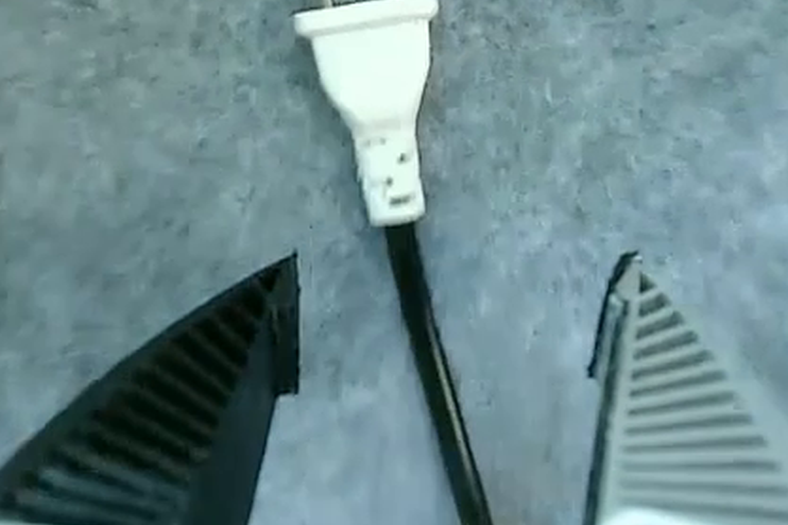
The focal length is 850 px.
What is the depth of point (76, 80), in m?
0.16
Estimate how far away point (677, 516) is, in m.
0.08
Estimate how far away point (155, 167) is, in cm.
16.1
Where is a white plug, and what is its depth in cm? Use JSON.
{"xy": [367, 44], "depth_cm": 13.8}
